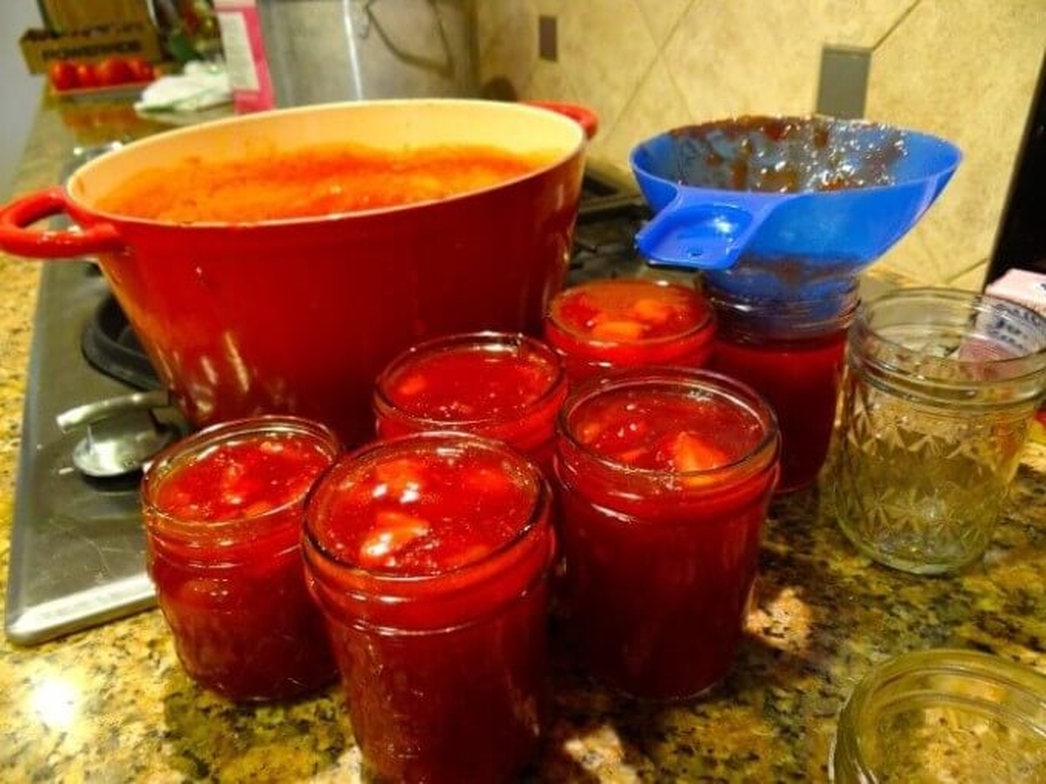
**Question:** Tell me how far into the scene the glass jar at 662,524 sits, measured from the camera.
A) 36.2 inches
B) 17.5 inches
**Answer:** B)

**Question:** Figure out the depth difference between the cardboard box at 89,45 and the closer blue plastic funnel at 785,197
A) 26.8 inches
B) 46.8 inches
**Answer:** B)

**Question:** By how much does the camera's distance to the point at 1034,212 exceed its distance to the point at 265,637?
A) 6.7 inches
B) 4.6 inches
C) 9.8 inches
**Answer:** B)

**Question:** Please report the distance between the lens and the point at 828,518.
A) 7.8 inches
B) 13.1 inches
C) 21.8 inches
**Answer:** C)

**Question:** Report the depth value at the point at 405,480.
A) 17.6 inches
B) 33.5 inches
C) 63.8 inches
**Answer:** A)

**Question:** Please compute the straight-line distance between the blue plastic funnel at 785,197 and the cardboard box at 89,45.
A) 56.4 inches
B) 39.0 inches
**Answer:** A)

